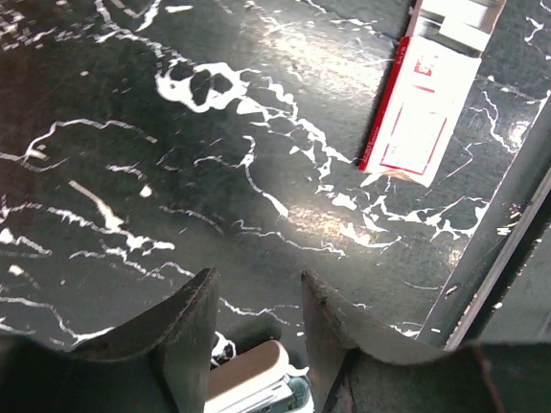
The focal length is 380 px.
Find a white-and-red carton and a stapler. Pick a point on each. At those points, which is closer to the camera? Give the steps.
White-and-red carton: at (438, 58), depth ≈ 18.0 cm
Stapler: at (259, 397), depth ≈ 23.2 cm
Comparison: 18.0 < 23.2
Closer to the camera: white-and-red carton
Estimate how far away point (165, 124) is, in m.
0.191
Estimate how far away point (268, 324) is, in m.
0.243
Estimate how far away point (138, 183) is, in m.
0.201
